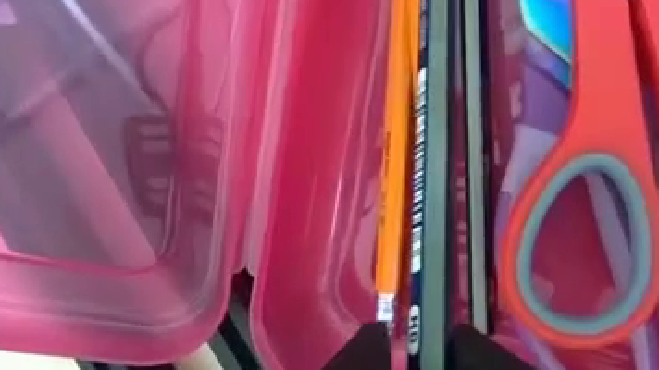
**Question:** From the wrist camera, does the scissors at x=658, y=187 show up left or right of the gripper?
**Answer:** right

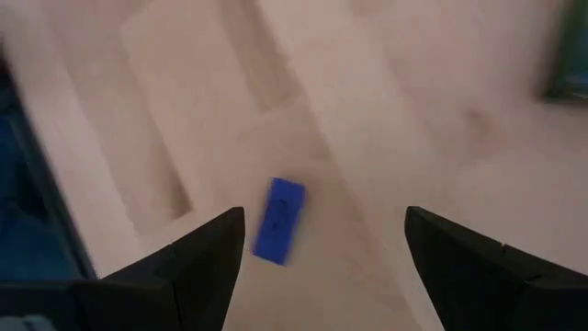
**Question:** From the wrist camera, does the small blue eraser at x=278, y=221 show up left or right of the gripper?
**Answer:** left

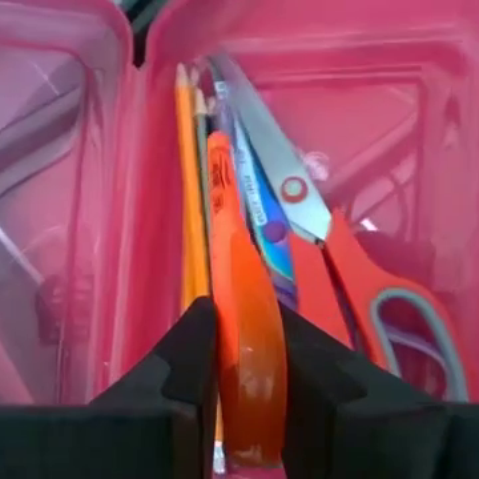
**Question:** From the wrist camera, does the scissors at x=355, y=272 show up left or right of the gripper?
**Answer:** right

